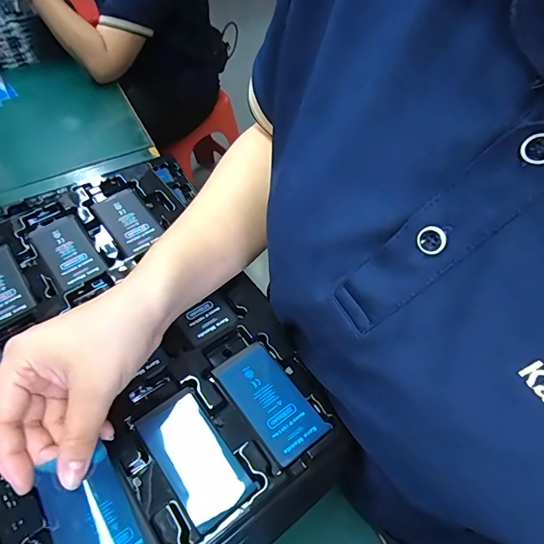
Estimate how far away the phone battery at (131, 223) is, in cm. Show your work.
Endpoints: (108, 197), (145, 251)
Physical size ≈ 6.3 cm
Size in the image = √((145 − 108)² + (251 − 197)²) = 65 px
Focal length ≈ 430 px
Depth = focal length × physical size ÷ size in the image = 430 × 6.3 ÷ 65 = 41.7 cm
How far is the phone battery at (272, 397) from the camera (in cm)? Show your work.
Endpoints: (231, 357), (308, 448)
Physical size ≈ 8.6 cm
Size in the image = √((308 − 231)² + (448 − 357)²) = 119 px
Depth = focal length × physical size ÷ size in the image = 430 × 8.6 ÷ 119 = 31.1 cm
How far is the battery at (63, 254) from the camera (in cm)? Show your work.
Endpoints: (45, 225), (81, 286)
Physical size ≈ 6.4 cm
Size in the image = √((81 − 45)² + (286 − 225)²) = 71 px
Depth = focal length × physical size ÷ size in the image = 430 × 6.4 ÷ 71 = 38.8 cm
